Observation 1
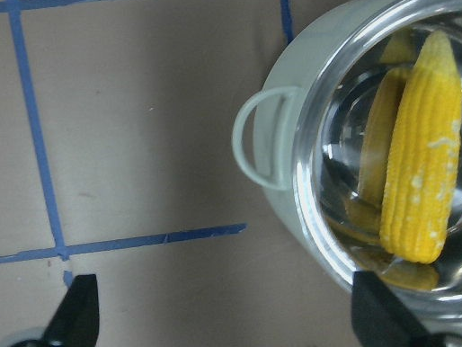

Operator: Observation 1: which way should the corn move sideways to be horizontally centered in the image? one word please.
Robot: Left.
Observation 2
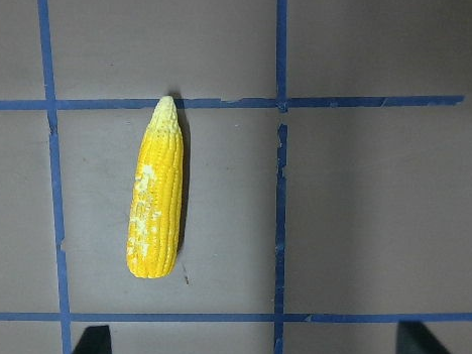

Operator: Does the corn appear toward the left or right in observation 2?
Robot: Left.
